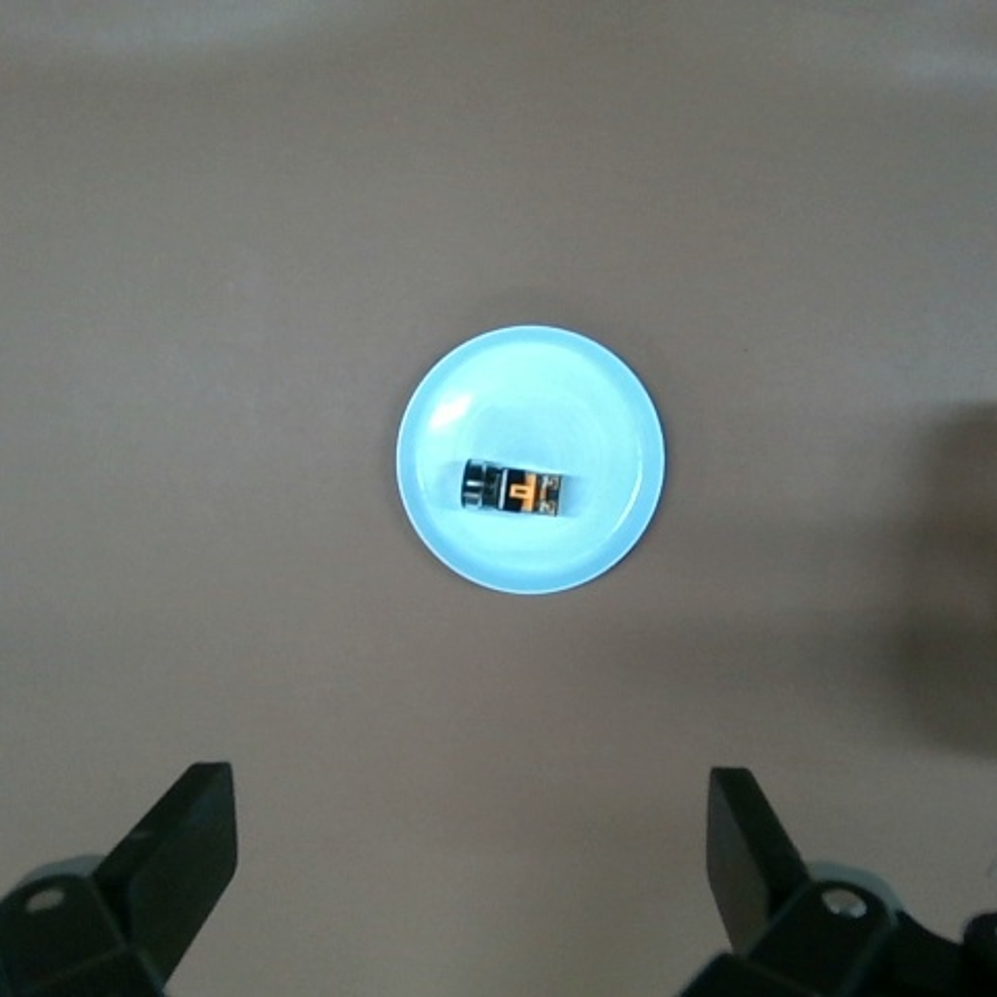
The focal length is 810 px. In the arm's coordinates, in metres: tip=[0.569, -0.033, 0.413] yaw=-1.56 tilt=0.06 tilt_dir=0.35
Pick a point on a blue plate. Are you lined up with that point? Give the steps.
Blue plate: at (526, 395)
Spot straight below the gripper: (519, 576)
Error right in the picture: about 0.006 m
Error up in the picture: about 0.127 m
Picture right, in the arm's axes = (cos(yaw), sin(yaw)) = (cos(-1.56), sin(-1.56)) = (0.011, -1.000)
Picture up, in the arm's axes = (-sin(yaw), cos(yaw)) = (1.000, 0.011)
Move = error right * picture right + error up * picture up = 0.006 * (0.011, -1.000) + 0.127 * (1.000, 0.011) = (0.127, -0.005) m
Goal = tip + move = (0.569, -0.033) + (0.127, -0.005) = (0.696, -0.038) m
Length of the move = sqrt(0.127^2 + (-0.005)^2) = 0.127 m
Lined up (within 0.02 m)? 0.127 >= 0.02, so no
